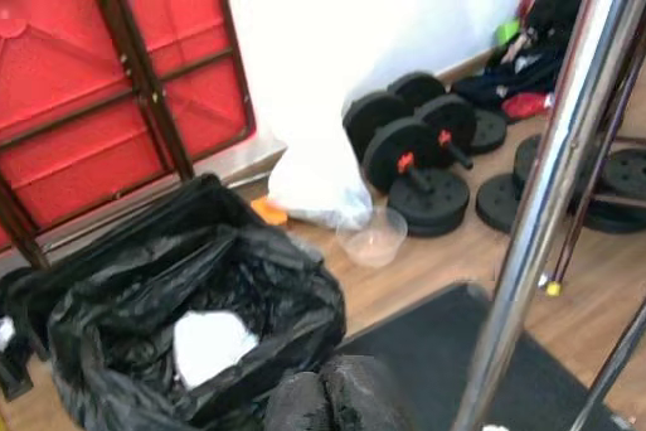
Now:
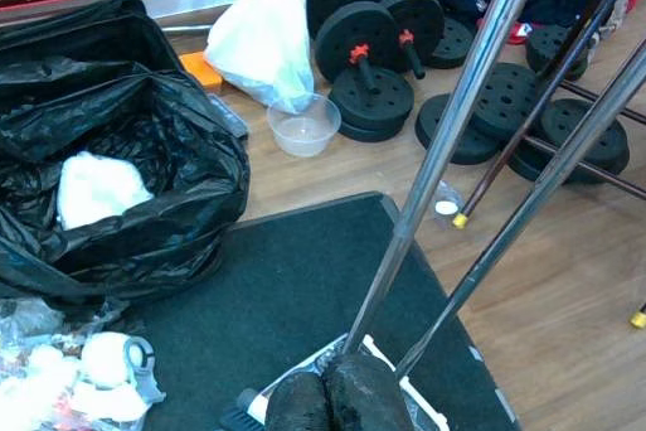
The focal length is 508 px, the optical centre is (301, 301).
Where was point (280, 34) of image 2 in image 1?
[333, 166]
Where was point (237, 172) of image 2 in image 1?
[333, 298]
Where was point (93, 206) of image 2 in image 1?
[206, 358]
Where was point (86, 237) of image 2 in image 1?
[212, 392]
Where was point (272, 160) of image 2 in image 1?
[352, 276]
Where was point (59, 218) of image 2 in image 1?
[178, 377]
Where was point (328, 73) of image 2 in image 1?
[381, 186]
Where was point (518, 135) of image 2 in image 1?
[586, 197]
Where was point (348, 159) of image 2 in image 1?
[422, 257]
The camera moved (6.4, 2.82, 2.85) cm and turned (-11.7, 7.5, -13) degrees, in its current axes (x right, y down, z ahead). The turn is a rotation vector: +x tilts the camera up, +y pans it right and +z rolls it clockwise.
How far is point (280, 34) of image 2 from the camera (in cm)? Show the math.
Same point in image 1: (333, 166)
Lens distortion: small
With the camera's turn undone = (333, 166) rotated by (11.7, -7.5, 13) degrees = (311, 52)
Disparity in x = 311 - 280 = 31 px
Pixels from centre = 311 - 301 = 10 px
Depth = (focal length · move right - pixels from centre · move ahead) / disparity = (508 · 6.4 - 10 · 2.85) / 31 = (3251.2 - 28.5) / 31 = 3222.7 / 31 = 104.0 cm
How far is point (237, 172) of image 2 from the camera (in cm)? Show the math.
Same point in image 1: (333, 298)
Lens distortion: small
With the camera's turn undone = (333, 298) rotated by (11.7, -7.5, 13) degrees = (279, 193)
Disparity in x = 279 - 237 = 42 px
Pixels from centre = 279 - 301 = -22 px
Depth = (focal length · move right - pixels from centre · move ahead) / disparity = (508 · 6.4 - (-22) · 2.85) / 42 = (3251.2 - (-62.7)) / 42 = 3313.9 / 42 = 78.9 cm
